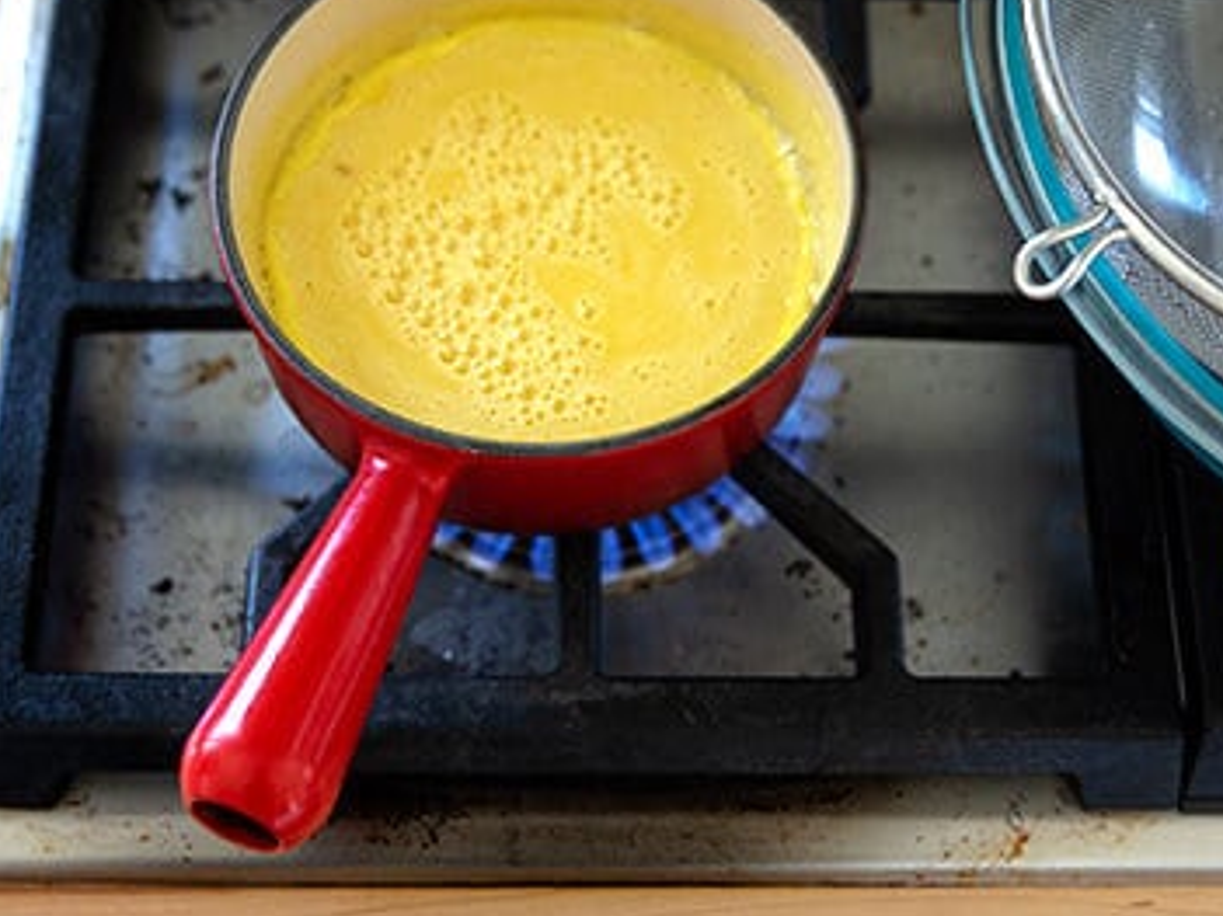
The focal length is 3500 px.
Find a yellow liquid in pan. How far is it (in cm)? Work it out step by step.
Position in the image: (541, 231)
Endpoints: (263, 238), (820, 231)
Apparent span = √((820 − 263)² + (238 − 231)²) = 557 px
True span ≈ 13.3 cm
Distance = focal length × true span ÷ apparent span = 3500 × 13.3 ÷ 557 = 83.6 cm
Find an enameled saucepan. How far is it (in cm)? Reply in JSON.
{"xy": [510, 228], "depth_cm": 84.1}
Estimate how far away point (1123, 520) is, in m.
0.835
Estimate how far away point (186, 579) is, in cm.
84.6
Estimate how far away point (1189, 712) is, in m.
0.810
